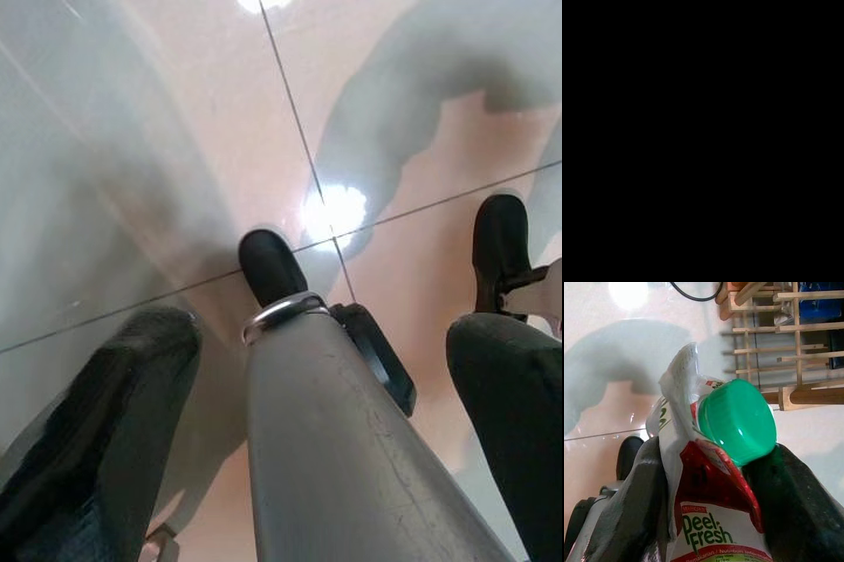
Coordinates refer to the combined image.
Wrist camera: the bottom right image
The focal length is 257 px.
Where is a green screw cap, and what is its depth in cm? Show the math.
Pixel: (736, 420)
Edges: (711, 392), (770, 451)
Size in the image = √((770 − 711)² + (451 − 392)²) = 83 px
Real size ≈ 2.4 cm
Distance = focal length × real size / size in the image = 257 × 2.4 / 83 = 7.4 cm
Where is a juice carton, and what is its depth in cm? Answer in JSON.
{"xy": [705, 537], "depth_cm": 8.8}
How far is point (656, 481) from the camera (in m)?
0.07
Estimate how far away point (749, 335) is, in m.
0.64
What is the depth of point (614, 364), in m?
0.61
